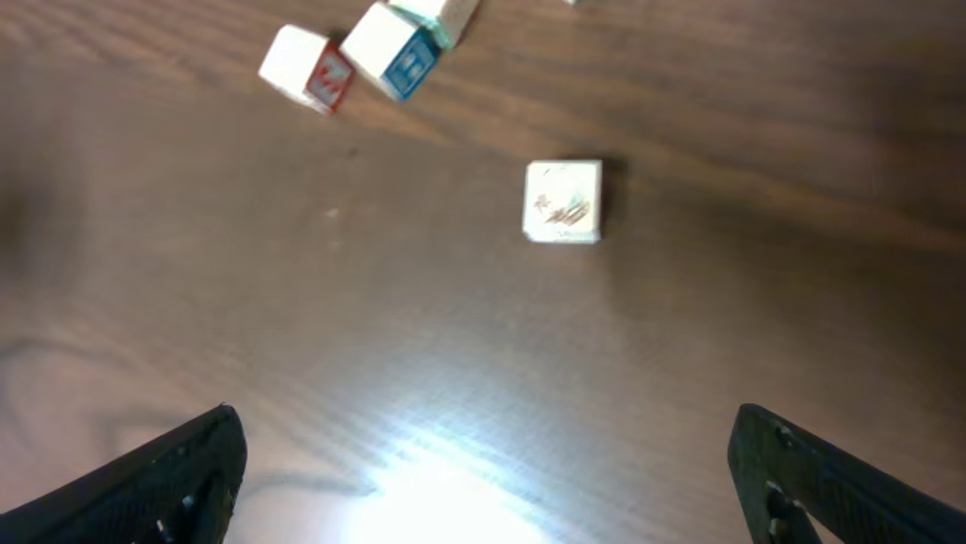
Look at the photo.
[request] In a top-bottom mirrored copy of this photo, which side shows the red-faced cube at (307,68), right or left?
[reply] Left.
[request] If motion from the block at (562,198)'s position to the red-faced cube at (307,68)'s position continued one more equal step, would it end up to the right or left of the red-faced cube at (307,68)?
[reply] Left.
